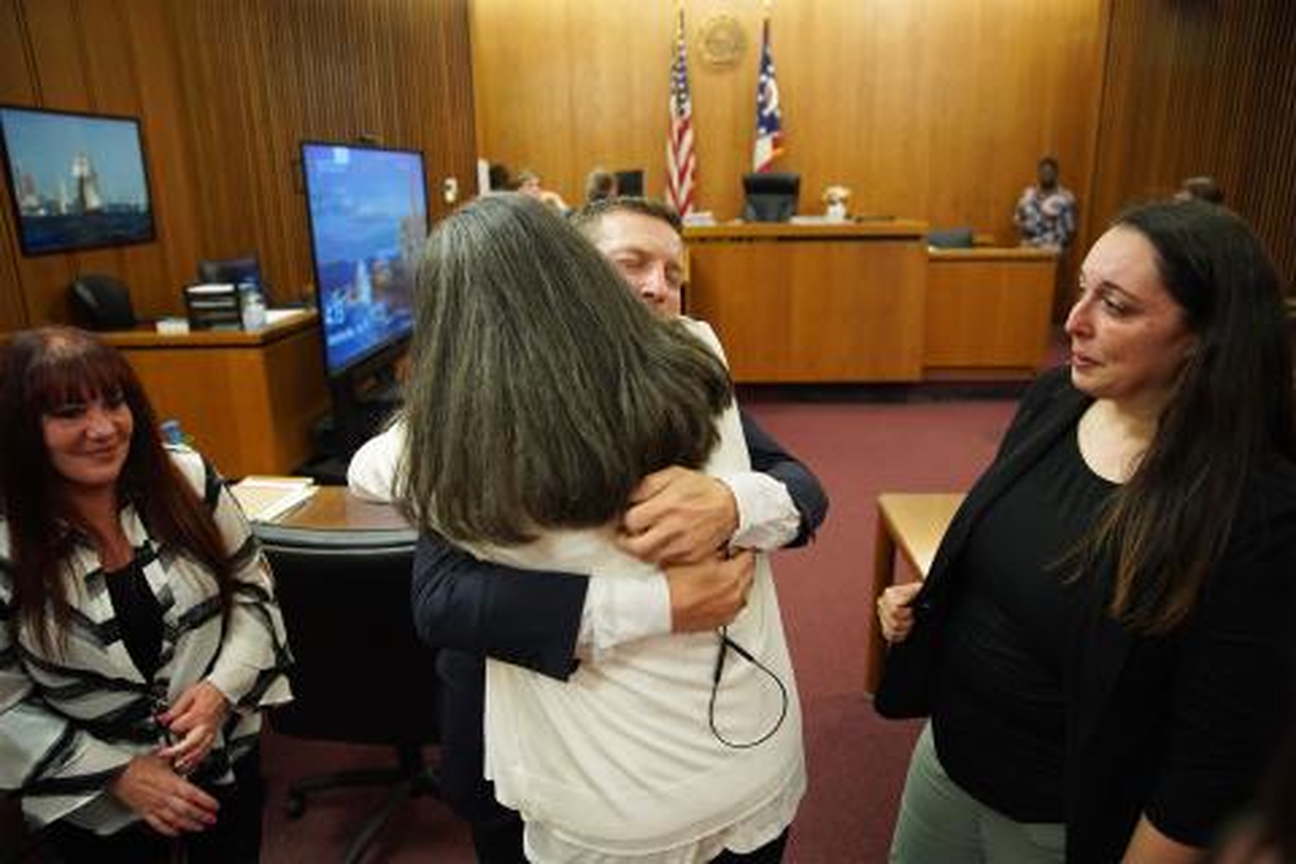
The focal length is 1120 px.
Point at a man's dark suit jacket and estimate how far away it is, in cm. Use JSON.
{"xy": [533, 619], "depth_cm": 128.7}
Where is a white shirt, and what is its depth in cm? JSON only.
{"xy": [611, 598], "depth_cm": 129.6}
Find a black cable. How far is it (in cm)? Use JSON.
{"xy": [716, 689], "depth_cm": 136.6}
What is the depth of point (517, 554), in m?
1.32
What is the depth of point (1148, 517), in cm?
149.4
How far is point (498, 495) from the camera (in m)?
1.27
